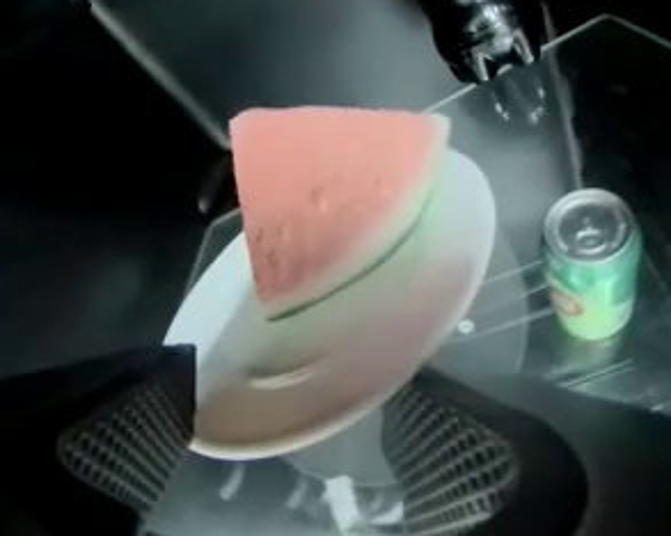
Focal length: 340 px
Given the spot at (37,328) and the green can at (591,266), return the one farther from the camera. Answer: The green can at (591,266)
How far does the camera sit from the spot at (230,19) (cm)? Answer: About 19.6 centimetres
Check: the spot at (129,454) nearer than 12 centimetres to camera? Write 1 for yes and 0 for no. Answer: 1
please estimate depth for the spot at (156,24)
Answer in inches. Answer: About 7.6 inches
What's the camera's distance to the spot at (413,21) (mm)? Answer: About 203 millimetres
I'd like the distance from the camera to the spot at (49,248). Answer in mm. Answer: About 143 millimetres
